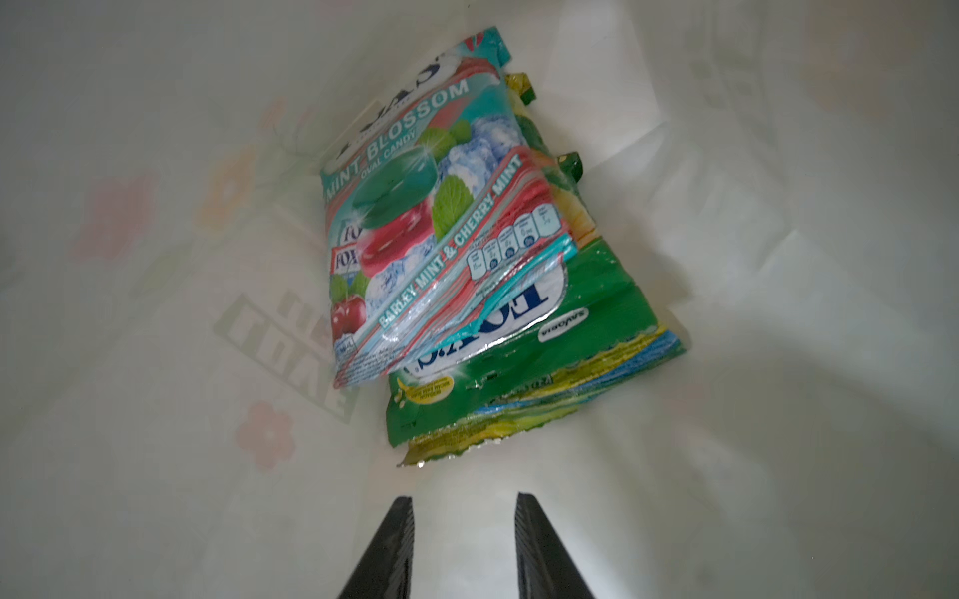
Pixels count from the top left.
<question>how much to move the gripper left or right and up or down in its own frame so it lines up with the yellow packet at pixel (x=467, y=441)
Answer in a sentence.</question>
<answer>The sideways and vertical offset from the gripper's axis to the yellow packet at pixel (x=467, y=441) is 0.2 in right and 1.5 in down.</answer>
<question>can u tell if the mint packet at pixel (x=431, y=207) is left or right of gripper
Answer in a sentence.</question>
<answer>Measured against the claw, the mint packet at pixel (x=431, y=207) lies left.</answer>
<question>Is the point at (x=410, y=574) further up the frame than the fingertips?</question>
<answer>No.</answer>
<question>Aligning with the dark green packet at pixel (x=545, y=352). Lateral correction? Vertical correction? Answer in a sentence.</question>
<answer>In the plane perpendicular to the gripper's axis, the tool must move to align with the dark green packet at pixel (x=545, y=352) by 1.6 in right and 0.2 in up.</answer>
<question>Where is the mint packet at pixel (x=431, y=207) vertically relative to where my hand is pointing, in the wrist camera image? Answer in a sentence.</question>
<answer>In the wrist view, the vertical jog that puts the tool tip in line with the mint packet at pixel (x=431, y=207) is 2.3 in up.</answer>
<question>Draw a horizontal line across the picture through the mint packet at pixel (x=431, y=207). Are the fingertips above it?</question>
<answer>No.</answer>
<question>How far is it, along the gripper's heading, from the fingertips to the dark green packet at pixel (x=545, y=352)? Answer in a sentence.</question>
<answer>The approach-axis offset between the TCP and the dark green packet at pixel (x=545, y=352) is 2.8 in.</answer>
